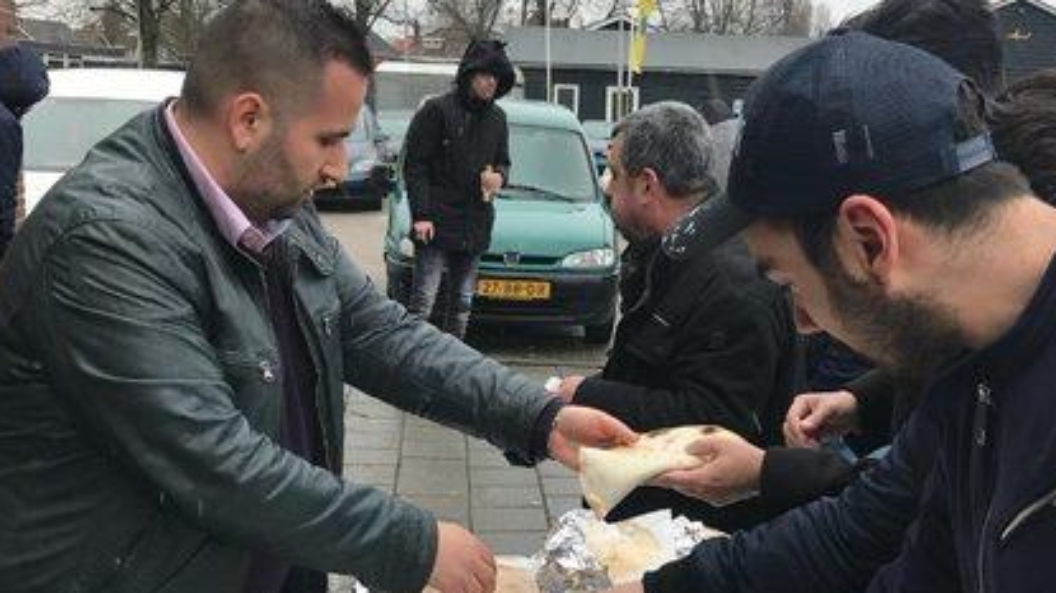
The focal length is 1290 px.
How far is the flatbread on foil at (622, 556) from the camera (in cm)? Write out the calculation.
Endpoints: (590, 550), (669, 551)
Physical size ≈ 15.3 cm
Apparent size = sqrt((669 - 590)^2 + (551 - 550)^2) = 79 px
Distance = focal length * physical size / apparent size = 1290 * 15.3 / 79 = 249.8 cm
